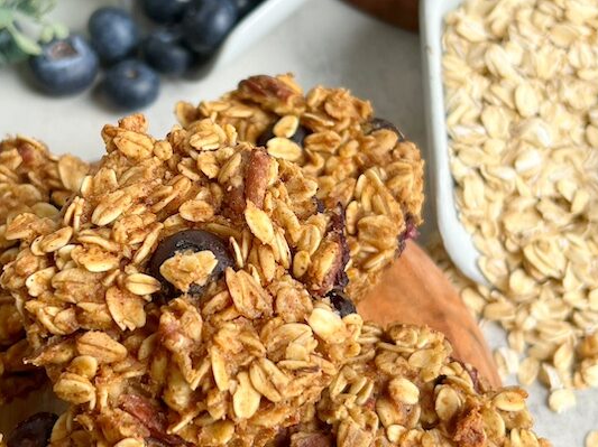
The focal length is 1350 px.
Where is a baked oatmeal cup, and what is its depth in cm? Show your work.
Pixel: (186, 287)
Edge pixels: (11, 263), (358, 317)
Span in the image = √((358 − 11)² + (317 − 263)²) = 351 px
True span ≈ 6.4 cm
Distance = focal length × true span / span in the image = 1350 × 6.4 / 351 = 24.6 cm
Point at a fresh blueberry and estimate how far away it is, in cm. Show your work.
Pixel: (191, 247)
Edge pixels: (150, 261), (228, 249)
Span in the image = √((228 − 150)² + (261 − 249)²) = 79 px
True span ≈ 1.4 cm
Distance = focal length × true span / span in the image = 1350 × 1.4 / 79 = 23.9 cm
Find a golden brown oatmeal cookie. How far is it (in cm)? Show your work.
Pixel: (333, 160)
Edge pixels: (244, 80), (416, 234)
Span in the image = √((416 − 244)² + (234 − 80)²) = 231 px
True span ≈ 5.1 cm
Distance = focal length × true span / span in the image = 1350 × 5.1 / 231 = 29.8 cm
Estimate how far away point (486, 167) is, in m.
0.36
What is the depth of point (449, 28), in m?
0.38
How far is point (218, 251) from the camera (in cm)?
24.8
